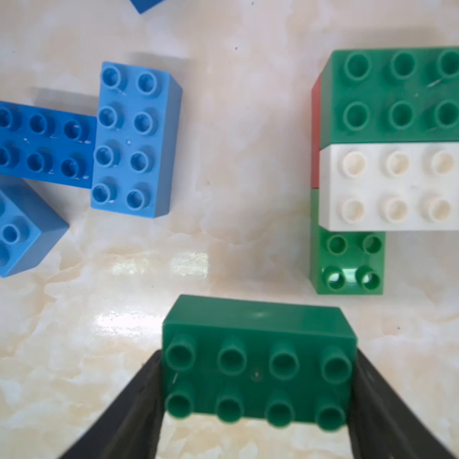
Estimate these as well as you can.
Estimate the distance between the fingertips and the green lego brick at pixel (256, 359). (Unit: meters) 0.017 m in a straight line.
